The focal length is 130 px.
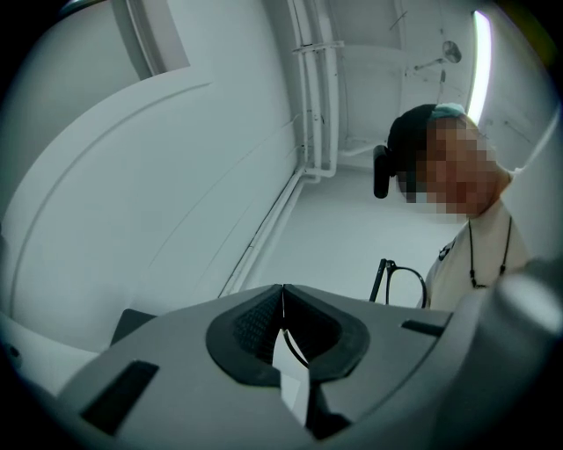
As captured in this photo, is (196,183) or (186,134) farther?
(196,183)

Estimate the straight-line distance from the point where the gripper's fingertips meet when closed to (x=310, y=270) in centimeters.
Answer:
122.4

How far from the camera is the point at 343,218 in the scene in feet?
5.046

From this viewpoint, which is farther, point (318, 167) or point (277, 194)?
point (318, 167)

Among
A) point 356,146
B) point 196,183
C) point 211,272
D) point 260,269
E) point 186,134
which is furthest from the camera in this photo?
point 356,146

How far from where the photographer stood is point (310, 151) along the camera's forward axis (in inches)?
65.78

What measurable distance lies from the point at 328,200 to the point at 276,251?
0.983 m

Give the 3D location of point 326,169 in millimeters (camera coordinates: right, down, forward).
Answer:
(649, -765, 1771)

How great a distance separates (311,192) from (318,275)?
1157 mm

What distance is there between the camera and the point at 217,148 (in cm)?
59.8

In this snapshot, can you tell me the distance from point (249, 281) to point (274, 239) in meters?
0.460

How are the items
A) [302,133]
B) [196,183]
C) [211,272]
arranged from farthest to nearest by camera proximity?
[302,133] → [211,272] → [196,183]

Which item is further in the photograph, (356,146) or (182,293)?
(356,146)

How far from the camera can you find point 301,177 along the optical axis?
6.148ft

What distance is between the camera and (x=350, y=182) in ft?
6.190

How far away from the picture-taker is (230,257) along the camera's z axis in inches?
33.32

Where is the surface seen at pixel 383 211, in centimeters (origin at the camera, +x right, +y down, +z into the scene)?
(135.0, -14.8, 151.0)

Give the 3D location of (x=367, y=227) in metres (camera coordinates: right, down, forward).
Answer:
(1.025, 0.057, 1.426)

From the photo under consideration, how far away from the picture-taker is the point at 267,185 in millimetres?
1153

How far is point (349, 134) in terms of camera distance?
5.916ft

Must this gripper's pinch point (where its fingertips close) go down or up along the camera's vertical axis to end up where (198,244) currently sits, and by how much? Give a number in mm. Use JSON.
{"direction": "down", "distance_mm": 60}

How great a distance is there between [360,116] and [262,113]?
167.6 cm

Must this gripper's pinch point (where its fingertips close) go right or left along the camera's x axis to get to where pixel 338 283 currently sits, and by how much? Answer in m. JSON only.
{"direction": "right", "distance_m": 0.524}

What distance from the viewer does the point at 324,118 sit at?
1.328 metres

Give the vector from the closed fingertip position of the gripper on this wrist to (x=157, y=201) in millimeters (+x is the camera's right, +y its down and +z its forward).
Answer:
(-472, -132, 280)

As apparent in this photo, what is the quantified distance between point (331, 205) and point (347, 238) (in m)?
0.508

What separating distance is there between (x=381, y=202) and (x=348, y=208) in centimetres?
53.4
